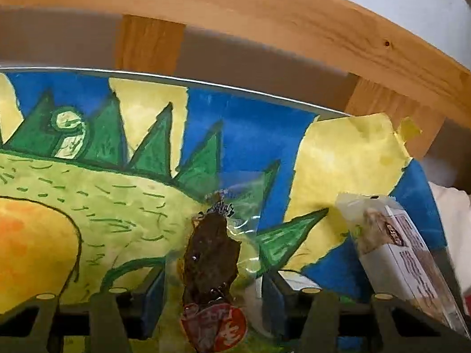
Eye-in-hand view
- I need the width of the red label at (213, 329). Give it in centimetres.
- Around 2.7 cm across.
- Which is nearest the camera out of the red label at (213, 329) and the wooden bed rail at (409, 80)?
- The red label is closer.
